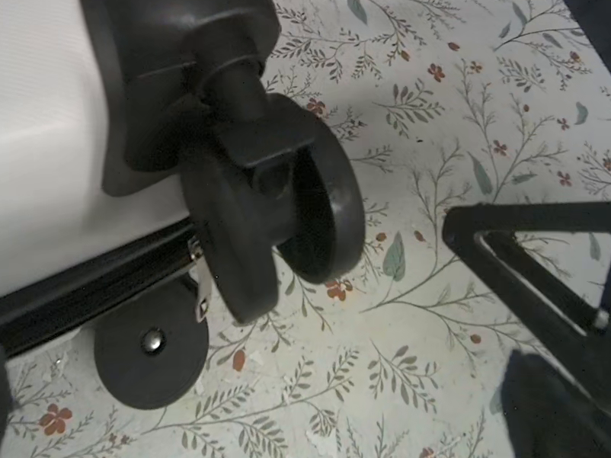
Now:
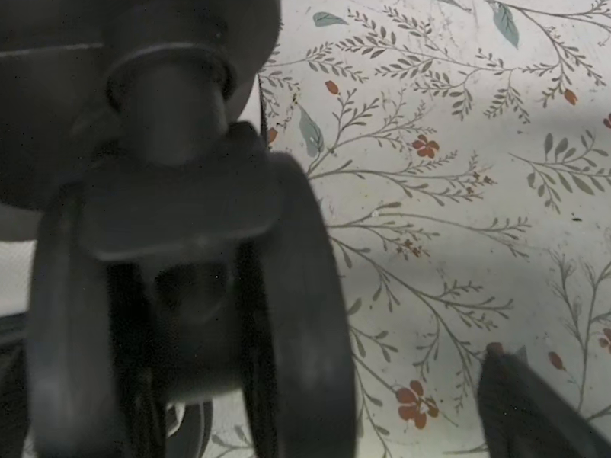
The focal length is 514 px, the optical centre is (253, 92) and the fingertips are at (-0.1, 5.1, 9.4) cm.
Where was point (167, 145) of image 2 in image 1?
[249, 109]
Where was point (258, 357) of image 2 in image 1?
[307, 213]
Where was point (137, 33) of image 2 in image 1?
[230, 56]
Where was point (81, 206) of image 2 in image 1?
[218, 144]
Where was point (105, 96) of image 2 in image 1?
[202, 90]
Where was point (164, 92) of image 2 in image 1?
[238, 83]
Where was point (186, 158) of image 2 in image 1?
[260, 115]
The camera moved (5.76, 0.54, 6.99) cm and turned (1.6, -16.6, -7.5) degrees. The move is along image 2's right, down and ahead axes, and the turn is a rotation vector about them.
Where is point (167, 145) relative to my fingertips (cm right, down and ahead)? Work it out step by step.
Same point in image 1: (249, 109)
Lens distortion: small
Corrected for the turn = (249, 109) rotated by (-1.6, 16.6, 7.5) degrees = (398, 134)
Parallax in x = 398 − 167 = 231 px
Pixels from centre = 398 − 253 = 145 px
Depth = (focal length × move right − pixels from centre × move ahead) ÷ parallax = (514 × 5.76 − 145 × 6.99) ÷ 231 = (2960.64 − 1013.55) ÷ 231 = 1947.09 ÷ 231 = 8.4 cm
Right of the camera = (x − centre x) × depth ÷ focal length = (167 − 253) × 8.4 ÷ 514 = -1.4 cm
Down from the camera = (y − centre y) × depth ÷ focal length = (145 − 92) × 8.4 ÷ 514 = 0.9 cm
Offset = (right, down, depth) − fingertips = (-1.4, 0.9, 8.4) − (-0.1, 5.1, 9.4) = (-1.3, -4.2, -1.0) cm
Between the fingers? no
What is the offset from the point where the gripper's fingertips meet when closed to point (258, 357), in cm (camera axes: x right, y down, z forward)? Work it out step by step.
Same point in image 1: (307, 213)
Lens distortion: small
Corrected for the turn = (307, 213) rotated by (-1.6, 16.6, 7.5) degrees = (448, 254)
Parallax in x = 448 − 258 = 190 px
Pixels from centre = 448 − 253 = 195 px
Depth = (focal length × move right − pixels from centre × move ahead) ÷ parallax = (514 × 5.76 − 195 × 6.99) ÷ 190 = (2960.64 − 1363.05) ÷ 190 = 1597.59 ÷ 190 = 8.4 cm
Right of the camera ≈ 0.1 cm
Down from the camera ≈ 4.1 cm
Offset = (right, down, depth) − fingertips = (0.1, 4.1, 8.4) − (-0.1, 5.1, 9.4) = (0.2, -1.0, -1.0) cm
Between the fingers? maybe
